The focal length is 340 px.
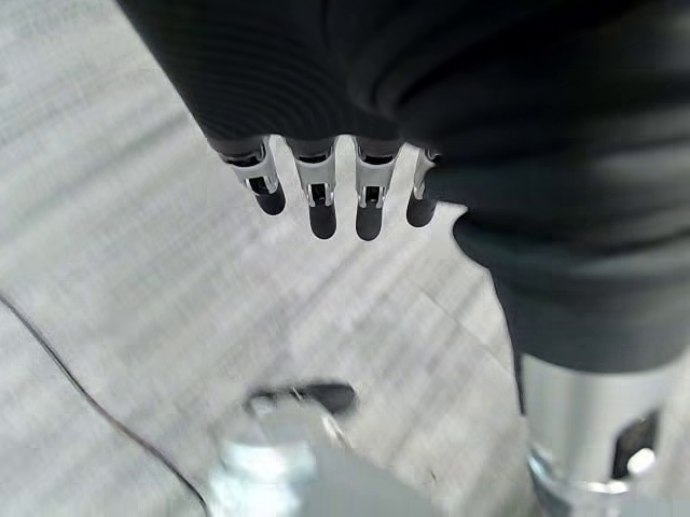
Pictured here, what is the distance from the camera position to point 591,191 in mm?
49

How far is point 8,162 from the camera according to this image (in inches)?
19.19

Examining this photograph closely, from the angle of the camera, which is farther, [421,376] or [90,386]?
[421,376]

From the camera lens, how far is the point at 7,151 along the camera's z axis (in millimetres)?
490

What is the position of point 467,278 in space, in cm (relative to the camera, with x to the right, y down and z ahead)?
(22.9, 0.2, 67.8)

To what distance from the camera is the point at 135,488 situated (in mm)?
450

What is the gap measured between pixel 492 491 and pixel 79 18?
3.540 feet

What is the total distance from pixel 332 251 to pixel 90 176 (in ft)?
1.290

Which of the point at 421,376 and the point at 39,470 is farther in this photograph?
the point at 421,376

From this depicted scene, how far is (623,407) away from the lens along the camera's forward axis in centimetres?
10.1

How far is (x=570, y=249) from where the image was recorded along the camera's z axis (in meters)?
0.079

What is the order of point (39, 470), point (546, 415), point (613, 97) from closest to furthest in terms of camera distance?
1. point (613, 97)
2. point (546, 415)
3. point (39, 470)

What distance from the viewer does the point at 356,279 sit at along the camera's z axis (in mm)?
608

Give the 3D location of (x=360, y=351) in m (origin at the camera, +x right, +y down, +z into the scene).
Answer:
(0.012, 0.128, 0.578)

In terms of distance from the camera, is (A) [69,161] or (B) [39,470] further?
(A) [69,161]

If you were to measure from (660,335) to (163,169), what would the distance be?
2.090ft

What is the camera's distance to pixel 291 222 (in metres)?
0.597

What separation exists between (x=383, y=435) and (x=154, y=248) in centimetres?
47.1

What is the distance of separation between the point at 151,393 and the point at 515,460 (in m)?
0.623

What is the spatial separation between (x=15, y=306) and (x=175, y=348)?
8.23 inches

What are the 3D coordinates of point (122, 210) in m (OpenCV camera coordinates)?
(-0.357, -0.103, 0.522)

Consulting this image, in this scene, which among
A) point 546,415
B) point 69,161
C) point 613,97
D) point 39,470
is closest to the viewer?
point 613,97

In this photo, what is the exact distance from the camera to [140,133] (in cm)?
55.4
